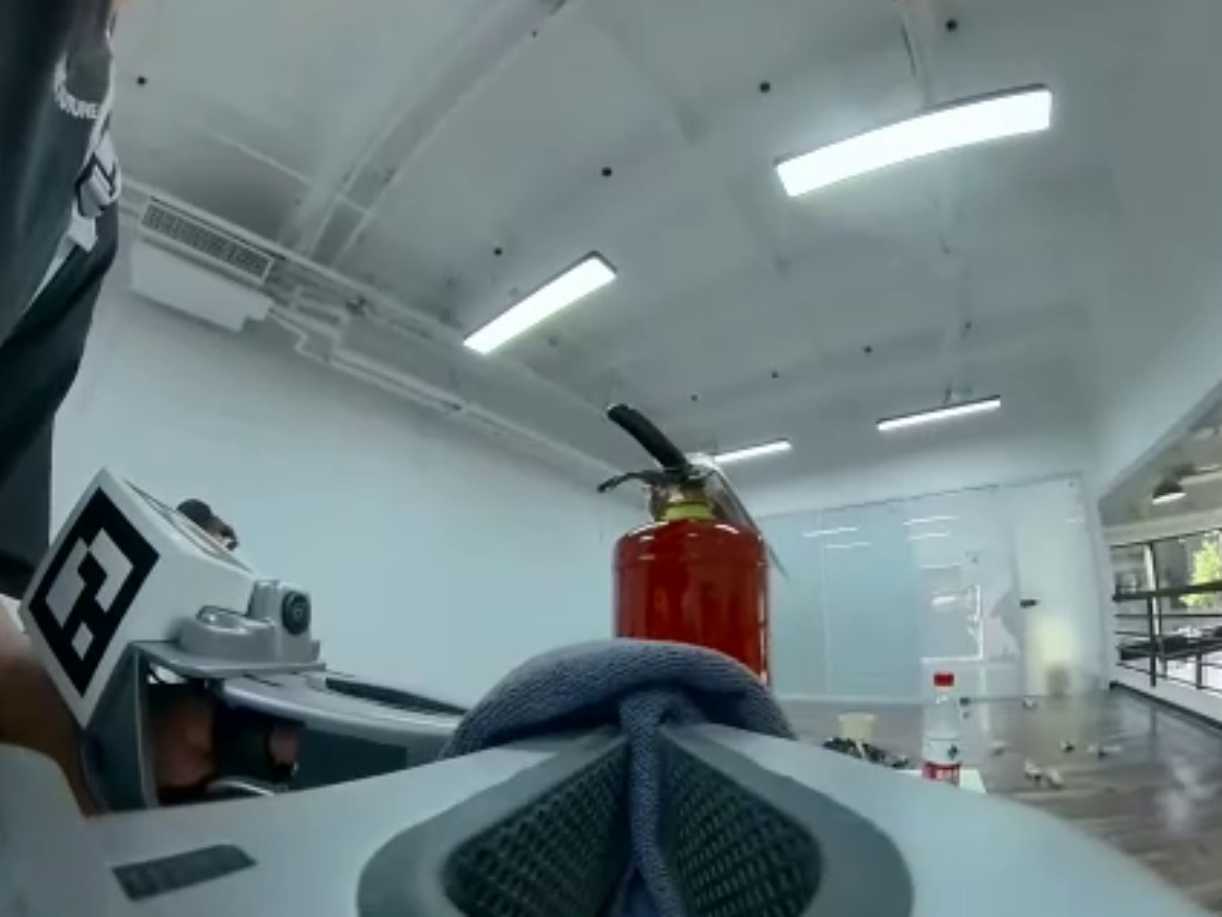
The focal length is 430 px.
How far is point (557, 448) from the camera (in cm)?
449.8
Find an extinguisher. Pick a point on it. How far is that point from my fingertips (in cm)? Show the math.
Where the fingertips would meet: at (620, 712), depth ≈ 10.7 cm
Extinguisher: at (693, 598), depth ≈ 30.2 cm
Ahead = object depth − fingertip depth = 30.2 − 10.7 = 19.5 cm
Right of the fingertips ≈ 4.0 cm
Down from the fingertips ≈ 1.1 cm
Straight-line distance = √(ahead² + right² + down²) = √(19.5² + 4.0² + 1.1²) = 19.9 cm
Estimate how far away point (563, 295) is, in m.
2.35
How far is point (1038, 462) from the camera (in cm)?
392.2
